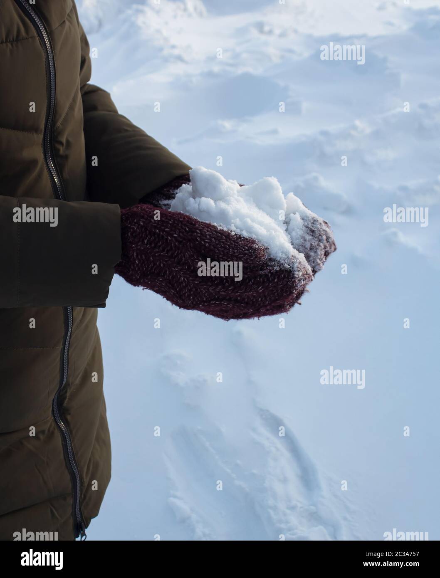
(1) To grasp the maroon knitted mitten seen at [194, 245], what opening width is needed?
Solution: 88 millimetres.
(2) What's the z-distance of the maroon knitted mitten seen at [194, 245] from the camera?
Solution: 788 millimetres.
